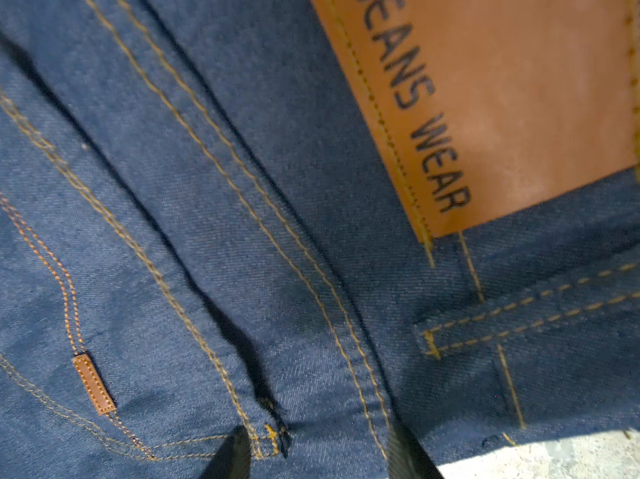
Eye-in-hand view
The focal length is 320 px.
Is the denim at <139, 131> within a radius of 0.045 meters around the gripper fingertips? nope
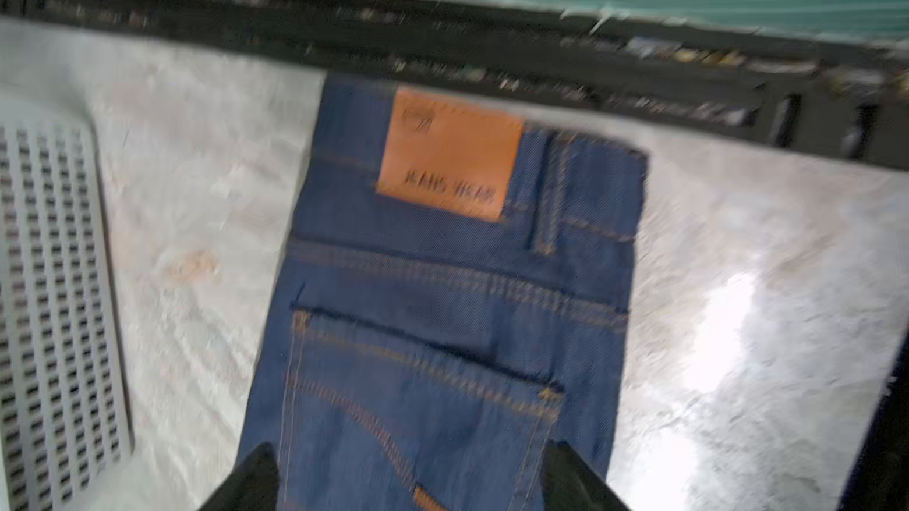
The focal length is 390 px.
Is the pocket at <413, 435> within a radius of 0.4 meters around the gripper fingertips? yep
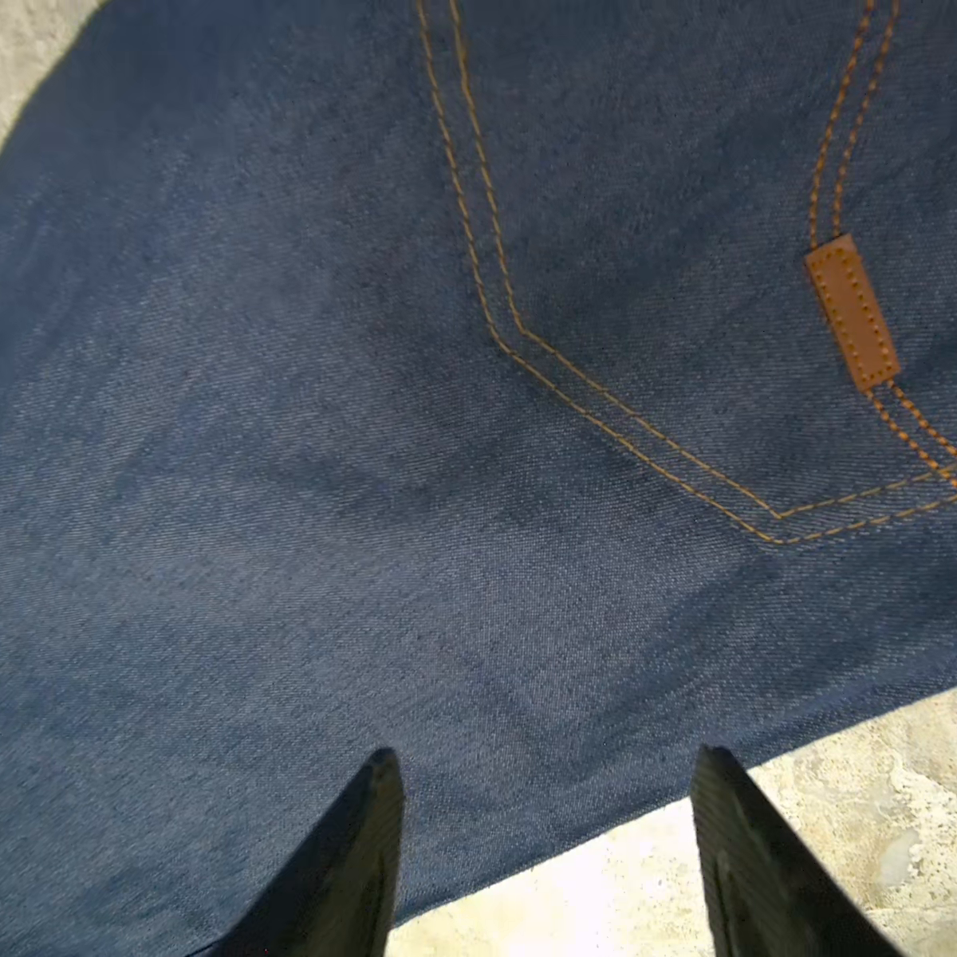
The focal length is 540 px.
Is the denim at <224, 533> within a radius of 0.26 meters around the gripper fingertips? yep
